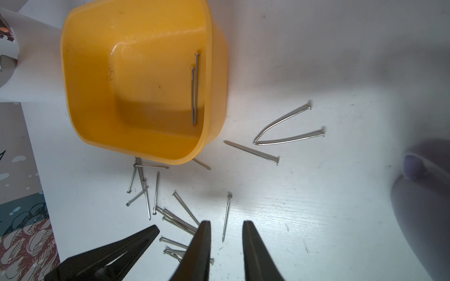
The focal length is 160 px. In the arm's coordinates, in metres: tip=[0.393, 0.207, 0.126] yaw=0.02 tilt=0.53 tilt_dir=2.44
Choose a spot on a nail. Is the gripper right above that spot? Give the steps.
Nail: at (275, 159)
Going straight down, the gripper lands at: (263, 170)
Gap right in the image ≈ 0.014 m
Gap up in the image ≈ 0.015 m
Image right, in the arm's axes = (cos(yaw), sin(yaw)) = (cos(0.02), sin(0.02)) = (1.000, 0.020)
Image up, in the arm's axes = (-sin(yaw), cos(yaw)) = (-0.020, 1.000)
Move = gap right · image right + gap up · image up = 0.014 · (1.000, 0.020) + 0.015 · (-0.020, 1.000) = (0.014, 0.015) m
Target = tip + move = (0.393, 0.207) + (0.014, 0.015) = (0.407, 0.222) m
Distance to move = √(0.014² + 0.015²) = 0.021 m
Lined up (within 0.02 m)? 0.021 ≥ 0.02, so no
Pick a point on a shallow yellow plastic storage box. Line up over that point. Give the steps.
Shallow yellow plastic storage box: at (130, 43)
Going straight down, the gripper lands at: (263, 170)
Gap right in the image ≈ -0.213 m
Gap up in the image ≈ 0.170 m
Image right, in the arm's axes = (cos(yaw), sin(yaw)) = (cos(0.02), sin(0.02)) = (1.000, 0.020)
Image up, in the arm's axes = (-sin(yaw), cos(yaw)) = (-0.020, 1.000)
Move = gap right · image right + gap up · image up = -0.213 · (1.000, 0.020) + 0.170 · (-0.020, 1.000) = (-0.216, 0.166) m
Target = tip + move = (0.393, 0.207) + (-0.216, 0.166) = (0.177, 0.373) m
Distance to move = √((-0.216)² + 0.166²) = 0.272 m
Lined up before moving (within 0.02 m)? 0.272 ≥ 0.02, so no
